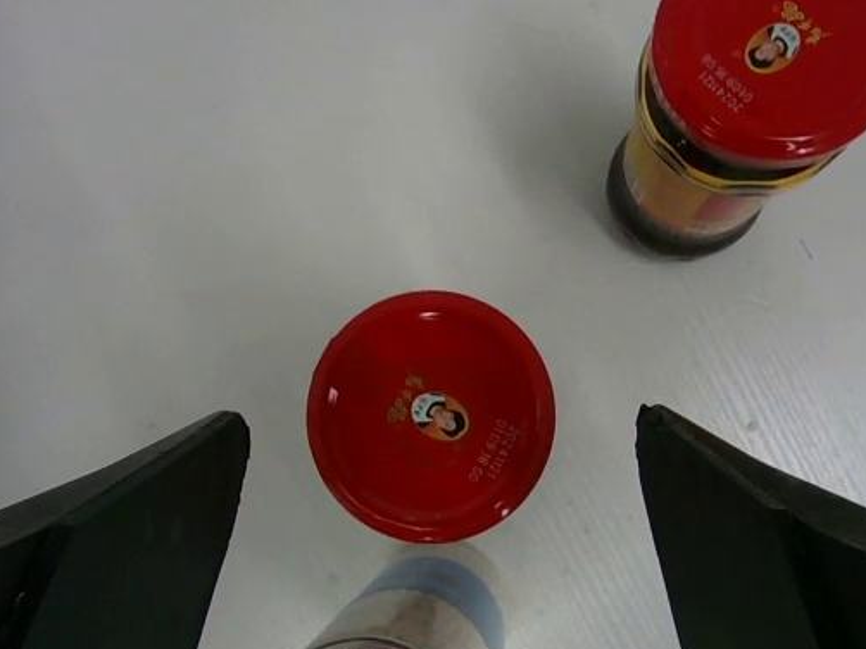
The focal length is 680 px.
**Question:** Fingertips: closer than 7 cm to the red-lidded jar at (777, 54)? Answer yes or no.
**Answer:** No.

